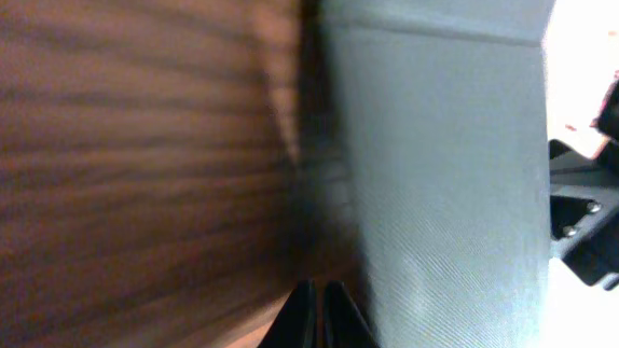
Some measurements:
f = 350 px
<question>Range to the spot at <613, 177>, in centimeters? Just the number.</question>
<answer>21.9</answer>
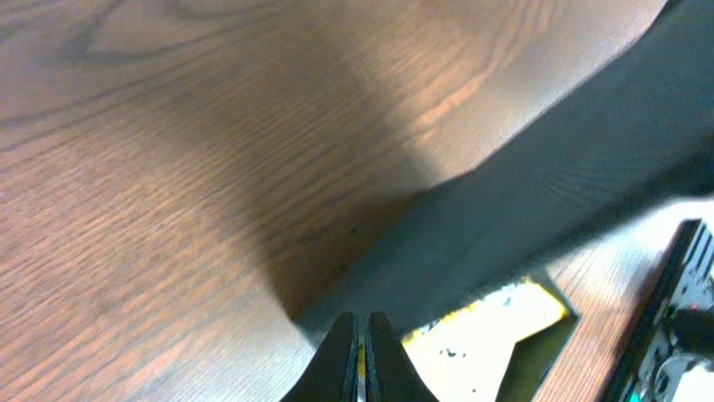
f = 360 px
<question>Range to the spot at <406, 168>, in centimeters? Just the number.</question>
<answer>39.5</answer>
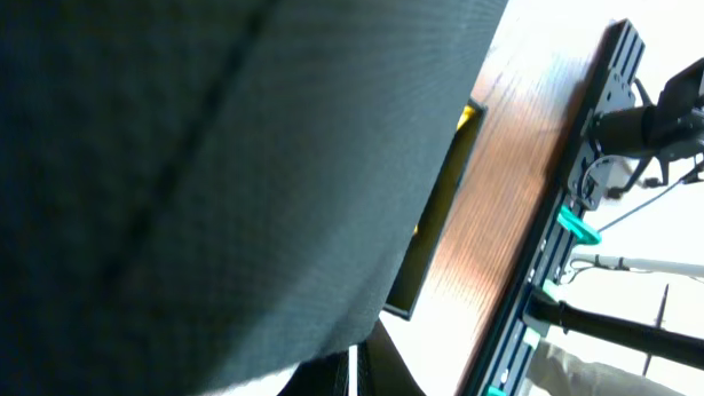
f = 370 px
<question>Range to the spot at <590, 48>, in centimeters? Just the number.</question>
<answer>53.5</answer>
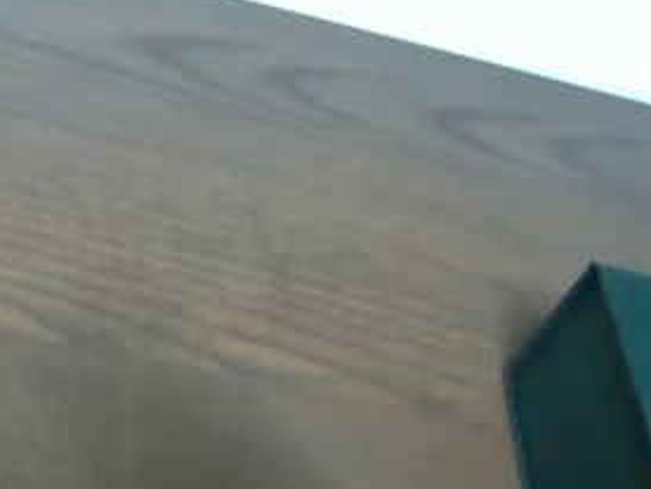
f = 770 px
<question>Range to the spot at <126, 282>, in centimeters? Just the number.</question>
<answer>35.2</answer>
